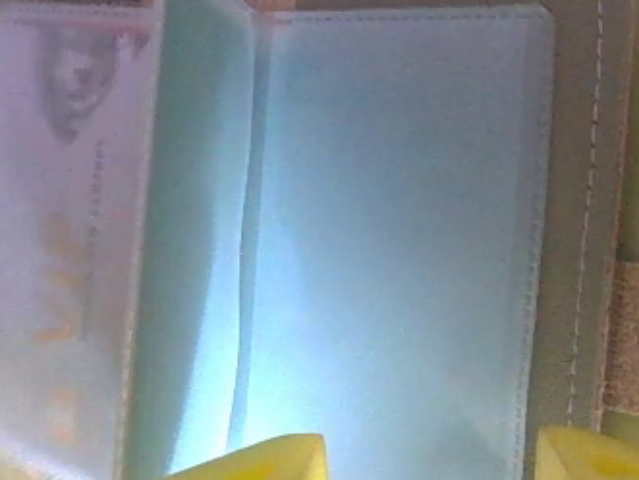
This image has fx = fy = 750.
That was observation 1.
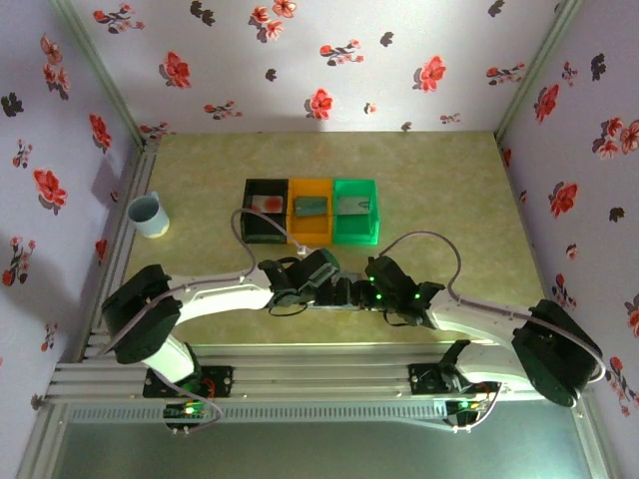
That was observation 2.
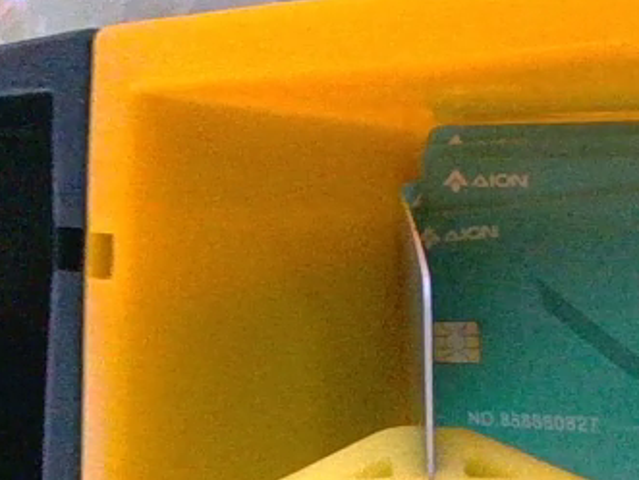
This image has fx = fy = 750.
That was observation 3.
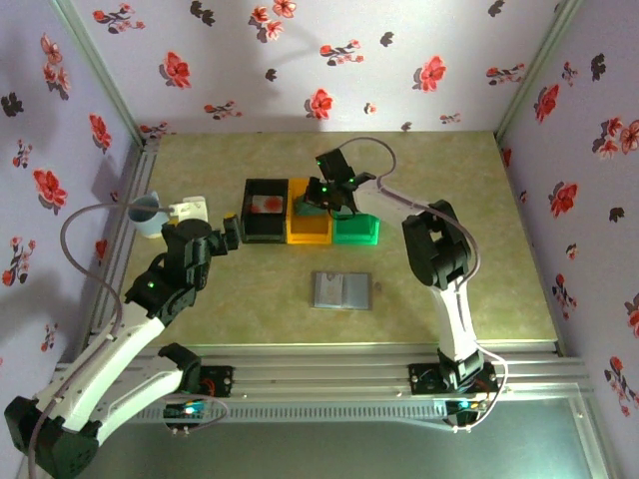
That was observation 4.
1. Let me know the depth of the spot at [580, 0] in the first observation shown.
Along the camera's viewing axis, the spot at [580, 0] in the first observation shown is 10.5 centimetres out.
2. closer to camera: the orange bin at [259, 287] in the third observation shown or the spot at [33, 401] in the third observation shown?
Between the orange bin at [259, 287] in the third observation shown and the spot at [33, 401] in the third observation shown, the one more in the foreground is the orange bin at [259, 287] in the third observation shown.
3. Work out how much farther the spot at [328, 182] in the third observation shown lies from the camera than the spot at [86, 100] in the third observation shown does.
Seen from the camera, the spot at [328, 182] in the third observation shown lies further off than the spot at [86, 100] in the third observation shown by about 2.3 centimetres.
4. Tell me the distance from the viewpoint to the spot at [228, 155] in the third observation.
The distance from the camera to the spot at [228, 155] in the third observation is 12.5 centimetres.
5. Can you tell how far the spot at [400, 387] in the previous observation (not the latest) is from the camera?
The estimated depth of the spot at [400, 387] in the previous observation (not the latest) from the camera is 16.6 centimetres.
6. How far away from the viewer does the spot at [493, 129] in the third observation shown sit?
The spot at [493, 129] in the third observation shown is at a depth of 14.6 centimetres.
